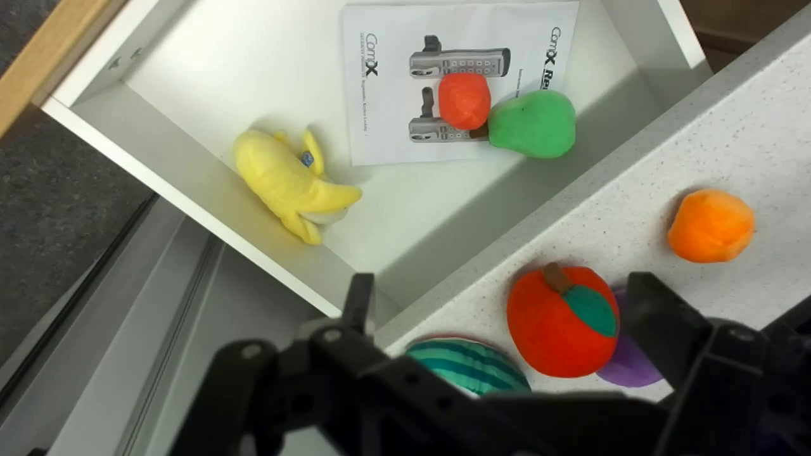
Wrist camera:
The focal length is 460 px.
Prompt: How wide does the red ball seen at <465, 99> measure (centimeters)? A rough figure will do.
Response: 5 centimeters

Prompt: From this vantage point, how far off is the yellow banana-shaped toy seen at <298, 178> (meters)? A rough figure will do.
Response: 0.43 meters

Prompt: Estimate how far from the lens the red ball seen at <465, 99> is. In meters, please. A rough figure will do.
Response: 0.41 meters

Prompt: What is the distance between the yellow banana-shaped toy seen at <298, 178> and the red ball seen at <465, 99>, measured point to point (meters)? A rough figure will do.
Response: 0.17 meters

